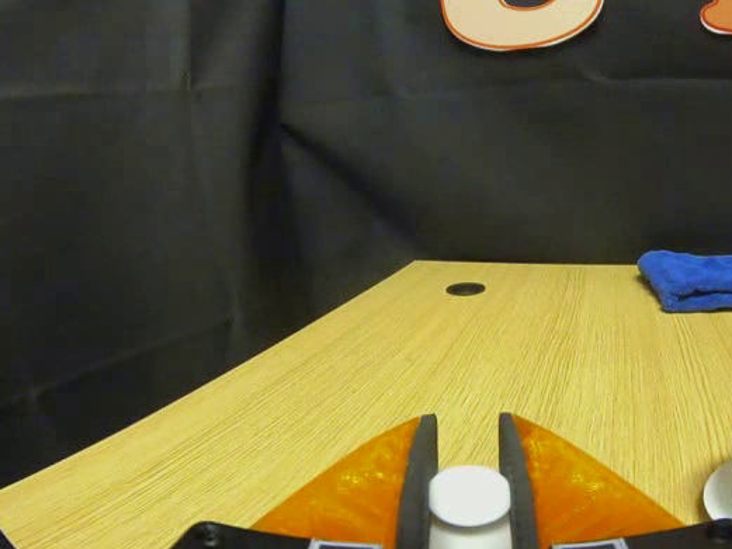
1. camera to pixel (x=696, y=274) longer than camera to pixel (x=638, y=414)?
A. No
B. Yes
B
2. how far away is pixel (x=302, y=136) from the camera in this shot
A. 130.5cm
B. 88.2cm
B
3. Depth reading at pixel (x=697, y=490)?
A. 38.0cm
B. 10.4cm
C. 5.5cm
D. 19.9cm
D
